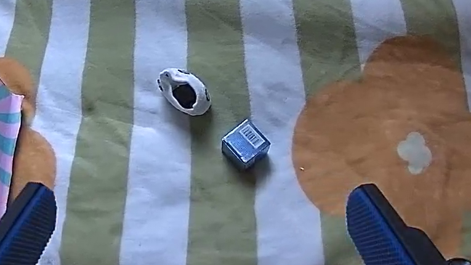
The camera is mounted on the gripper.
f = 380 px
- From what you can see, is the small blue box @ (245,145) narrow enough to fit between fingers opened to 9 cm? Answer yes or no.
- yes
- The small blue box @ (245,145) stays where it is. Does the panda sock need to move up or down in the image to get there?
- down
